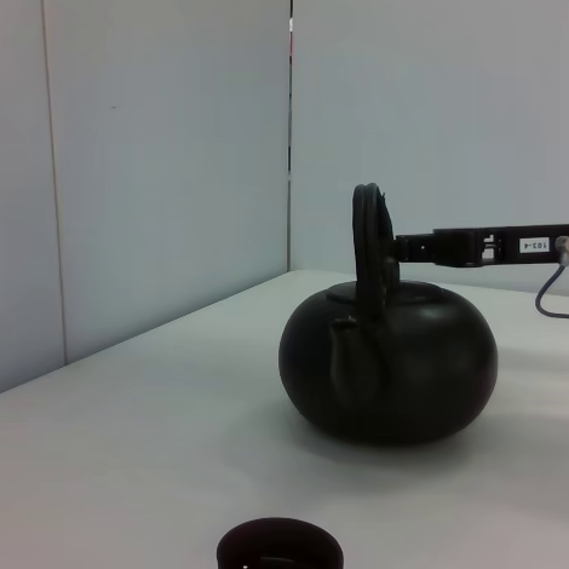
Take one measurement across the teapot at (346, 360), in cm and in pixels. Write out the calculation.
Real size ≈ 11.6 cm
Endpoints: (293, 405), (436, 286)
Apparent size = √((436 - 293)² + (405 - 286)²) = 186 px
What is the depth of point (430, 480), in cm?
42.0
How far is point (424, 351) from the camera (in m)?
0.418
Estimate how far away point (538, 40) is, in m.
0.768
